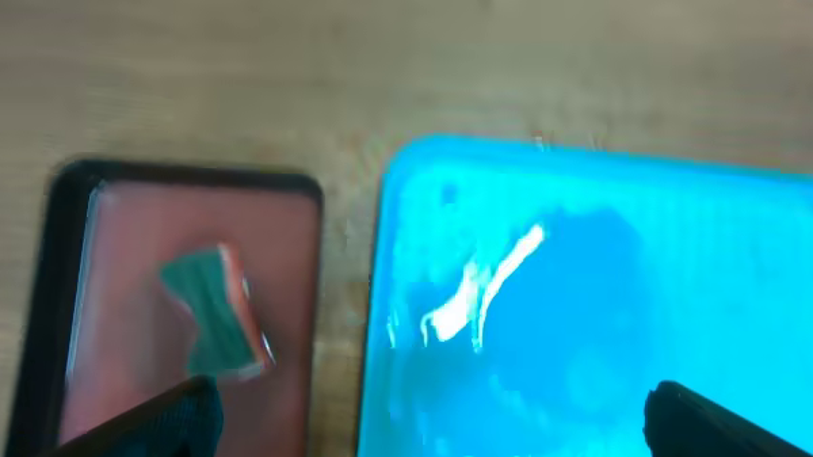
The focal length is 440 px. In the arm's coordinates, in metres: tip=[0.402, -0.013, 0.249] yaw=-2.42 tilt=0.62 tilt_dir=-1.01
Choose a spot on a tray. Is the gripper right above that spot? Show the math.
Tray: at (611, 312)
Going straight down, the gripper lands at: (397, 339)
Gap right in the image ~ 0.176 m
Gap up in the image ~ 0.021 m
Image right, in the arm's axes = (cos(yaw), sin(yaw)) = (cos(-2.42), sin(-2.42)) = (-0.751, -0.661)
Image up, in the arm's axes = (-sin(yaw), cos(yaw)) = (0.661, -0.751)
Move = gap right * image right + gap up * image up = 0.176 * (-0.751, -0.661) + 0.021 * (0.661, -0.751) = (-0.118, -0.132) m
Target = tip + move = (0.402, -0.013) + (-0.118, -0.132) = (0.284, -0.145) m
Length of the move = sqrt((-0.118)**2 + (-0.132)**2) = 0.177 m
Lined up (within 0.02 m)? 0.177 >= 0.02, so no
